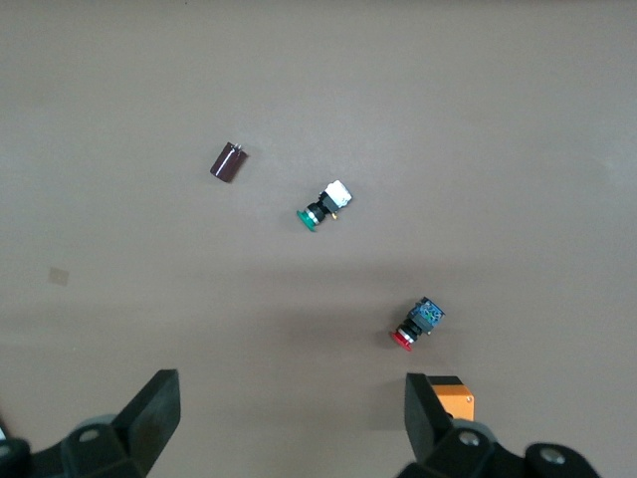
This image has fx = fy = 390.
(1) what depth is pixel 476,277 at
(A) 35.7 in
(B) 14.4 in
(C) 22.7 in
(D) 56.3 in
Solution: (C)
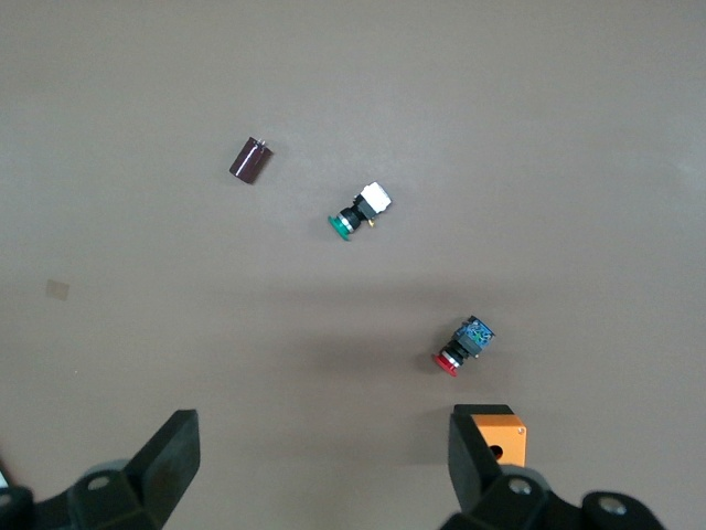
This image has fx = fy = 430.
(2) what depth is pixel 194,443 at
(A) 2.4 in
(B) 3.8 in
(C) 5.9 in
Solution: (C)
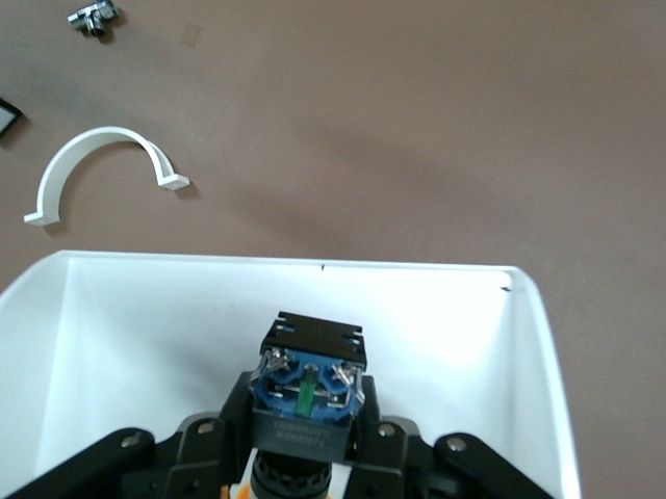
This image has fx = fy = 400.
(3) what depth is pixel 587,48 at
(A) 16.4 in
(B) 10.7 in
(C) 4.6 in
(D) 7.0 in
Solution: (A)
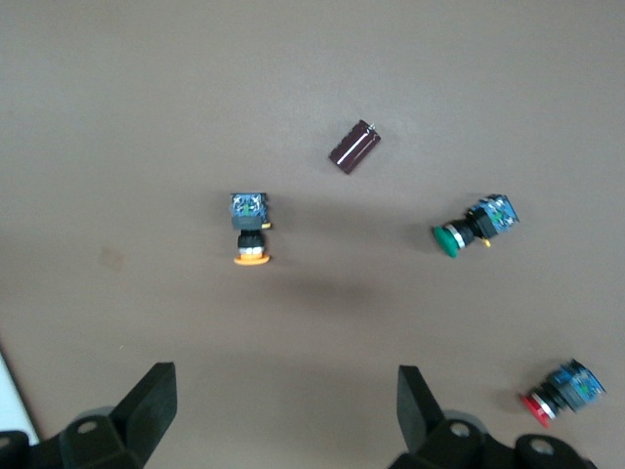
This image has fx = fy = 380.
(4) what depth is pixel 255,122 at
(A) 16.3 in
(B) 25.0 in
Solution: (A)
